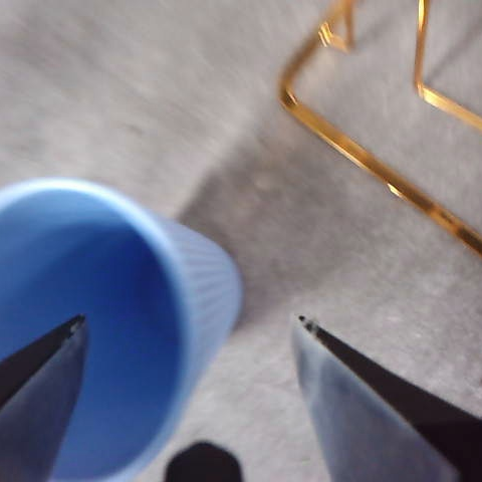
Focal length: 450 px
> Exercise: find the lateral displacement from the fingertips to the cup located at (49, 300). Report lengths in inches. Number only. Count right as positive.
-2.2
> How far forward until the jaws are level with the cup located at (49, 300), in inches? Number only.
1.5
